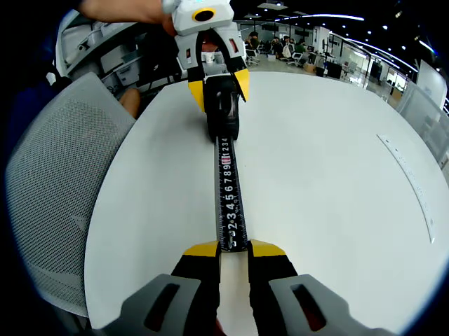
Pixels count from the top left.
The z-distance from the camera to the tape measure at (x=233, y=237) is 11.3 cm.
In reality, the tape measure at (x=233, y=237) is 2.2 cm wide.
